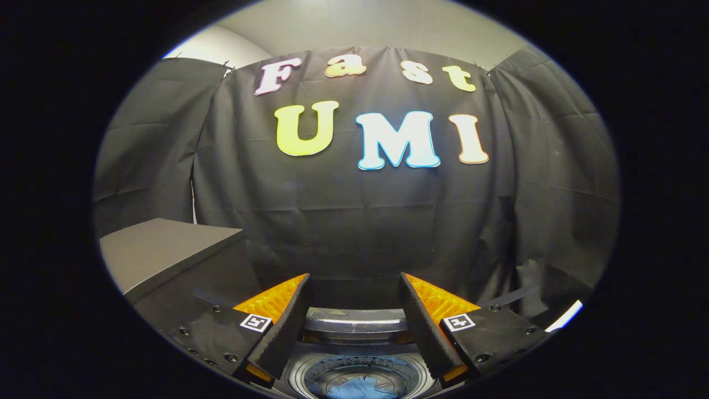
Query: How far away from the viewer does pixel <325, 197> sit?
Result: 77.5 cm
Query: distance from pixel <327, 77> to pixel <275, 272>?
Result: 121.3 cm
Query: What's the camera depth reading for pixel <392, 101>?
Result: 70.4 cm
